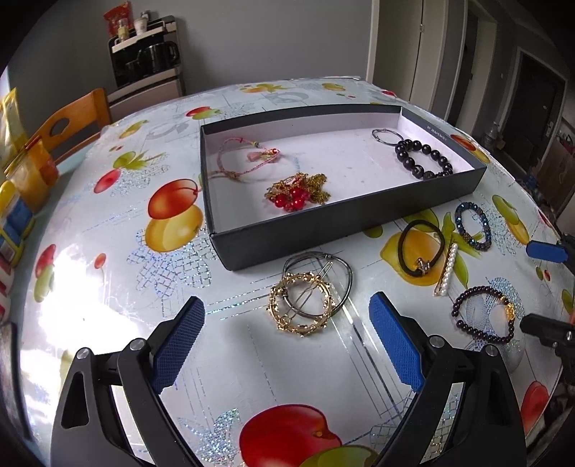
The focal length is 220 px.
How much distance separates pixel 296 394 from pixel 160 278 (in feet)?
0.40

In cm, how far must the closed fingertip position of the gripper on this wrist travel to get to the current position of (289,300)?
0.3

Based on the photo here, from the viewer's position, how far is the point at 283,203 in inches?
6.78

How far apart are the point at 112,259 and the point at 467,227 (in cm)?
33.9

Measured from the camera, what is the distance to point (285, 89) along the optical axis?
0.43 metres

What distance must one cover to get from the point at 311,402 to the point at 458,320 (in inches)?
4.48

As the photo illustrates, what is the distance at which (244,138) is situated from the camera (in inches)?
9.40

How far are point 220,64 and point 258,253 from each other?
1369 millimetres

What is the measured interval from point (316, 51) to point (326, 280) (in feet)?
5.08

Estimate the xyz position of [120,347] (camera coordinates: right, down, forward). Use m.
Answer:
(-0.116, 0.076, 0.106)

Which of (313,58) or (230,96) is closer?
(230,96)

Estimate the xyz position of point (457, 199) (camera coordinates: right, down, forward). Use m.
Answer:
(0.190, -0.043, 0.193)

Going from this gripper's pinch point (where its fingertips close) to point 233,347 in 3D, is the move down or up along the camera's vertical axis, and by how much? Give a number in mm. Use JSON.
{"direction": "down", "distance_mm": 29}

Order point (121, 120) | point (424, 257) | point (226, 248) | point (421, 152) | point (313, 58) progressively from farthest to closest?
1. point (313, 58)
2. point (121, 120)
3. point (421, 152)
4. point (424, 257)
5. point (226, 248)

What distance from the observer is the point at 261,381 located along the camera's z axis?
4.03 inches

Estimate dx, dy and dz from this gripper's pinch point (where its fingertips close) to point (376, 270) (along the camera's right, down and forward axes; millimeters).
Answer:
(62, -12, 14)

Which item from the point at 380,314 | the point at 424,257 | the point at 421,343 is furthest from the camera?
the point at 424,257

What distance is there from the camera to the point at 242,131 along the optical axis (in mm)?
232

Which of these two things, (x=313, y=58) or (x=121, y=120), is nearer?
(x=121, y=120)

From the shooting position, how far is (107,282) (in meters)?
0.14

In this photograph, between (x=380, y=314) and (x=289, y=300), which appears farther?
(x=289, y=300)

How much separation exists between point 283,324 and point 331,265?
0.05m

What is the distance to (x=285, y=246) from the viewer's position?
0.14 metres

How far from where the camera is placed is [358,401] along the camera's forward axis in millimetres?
92

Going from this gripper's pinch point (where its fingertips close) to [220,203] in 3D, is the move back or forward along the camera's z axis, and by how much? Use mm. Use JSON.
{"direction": "forward", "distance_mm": 55}

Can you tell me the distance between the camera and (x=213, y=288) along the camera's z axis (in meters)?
0.14

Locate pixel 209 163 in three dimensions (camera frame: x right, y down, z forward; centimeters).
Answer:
(-8.5, -8.1, 22.3)
